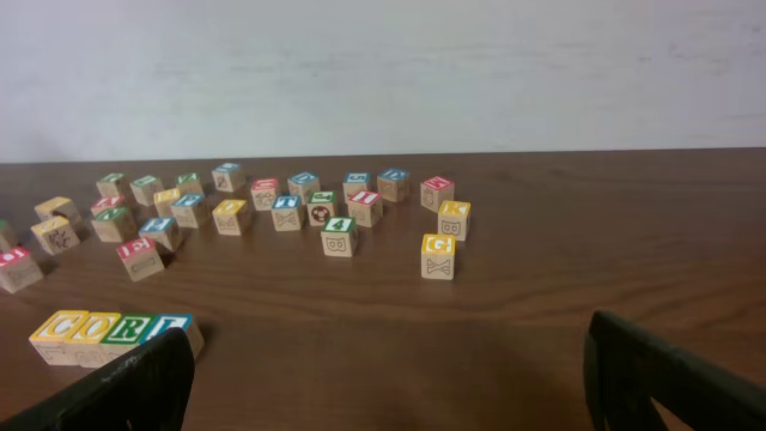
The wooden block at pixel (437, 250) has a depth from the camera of fourteen inches.
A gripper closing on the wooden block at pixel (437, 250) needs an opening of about one inch.
